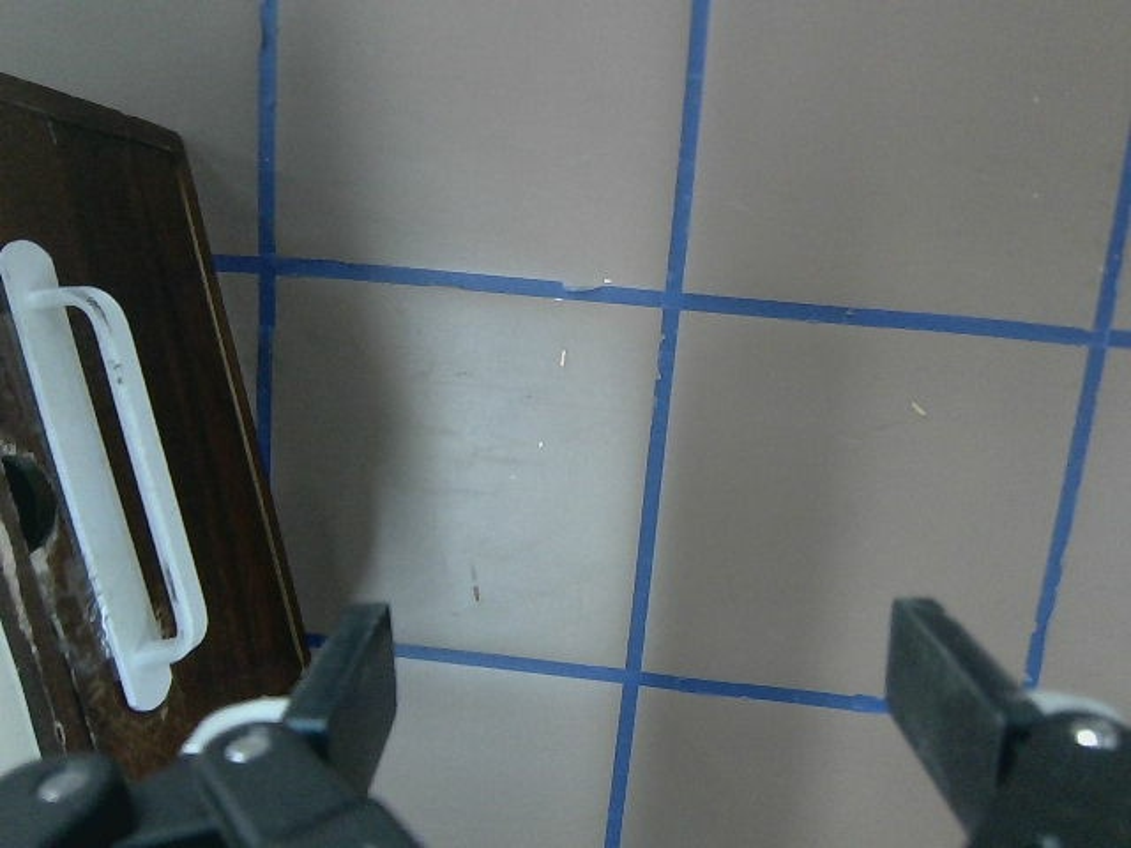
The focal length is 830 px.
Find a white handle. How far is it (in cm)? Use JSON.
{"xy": [37, 301], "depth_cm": 32.3}
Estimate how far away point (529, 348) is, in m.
0.477
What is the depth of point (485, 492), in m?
0.495
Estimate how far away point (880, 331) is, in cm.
46.1
